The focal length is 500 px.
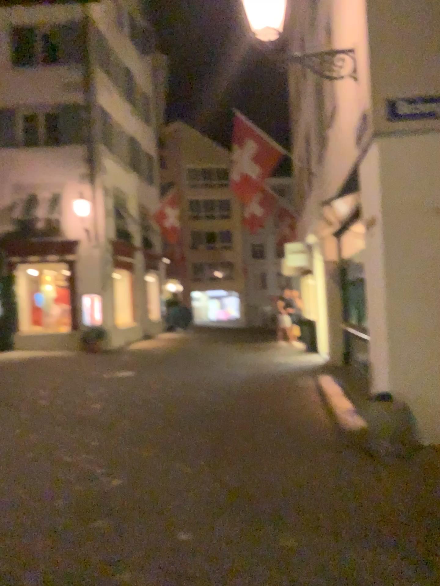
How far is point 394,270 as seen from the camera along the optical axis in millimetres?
4750

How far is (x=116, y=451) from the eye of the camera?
4.77 metres

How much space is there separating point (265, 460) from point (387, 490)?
1086mm

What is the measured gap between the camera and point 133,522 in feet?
11.0

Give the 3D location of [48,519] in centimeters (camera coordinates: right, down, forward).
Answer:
(-117, 160, 341)

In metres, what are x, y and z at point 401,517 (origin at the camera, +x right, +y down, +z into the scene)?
(1.21, 1.54, 3.30)

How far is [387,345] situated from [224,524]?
7.89 ft

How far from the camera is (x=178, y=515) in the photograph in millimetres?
3424

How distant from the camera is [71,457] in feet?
15.1

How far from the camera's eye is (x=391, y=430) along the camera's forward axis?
4547 mm

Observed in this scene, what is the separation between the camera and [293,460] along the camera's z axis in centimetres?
436

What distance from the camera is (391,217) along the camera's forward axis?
15.9 ft

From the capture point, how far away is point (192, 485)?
12.9 ft

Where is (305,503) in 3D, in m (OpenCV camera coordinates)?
(0.61, 1.54, 3.53)
